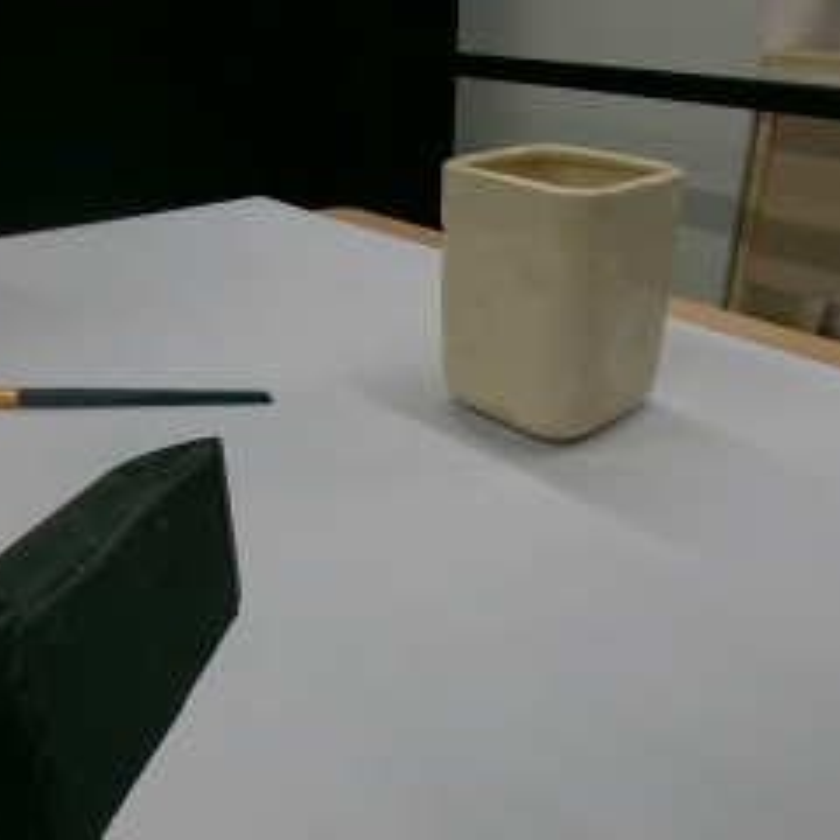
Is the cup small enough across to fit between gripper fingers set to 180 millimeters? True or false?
true
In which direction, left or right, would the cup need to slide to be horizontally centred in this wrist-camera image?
left
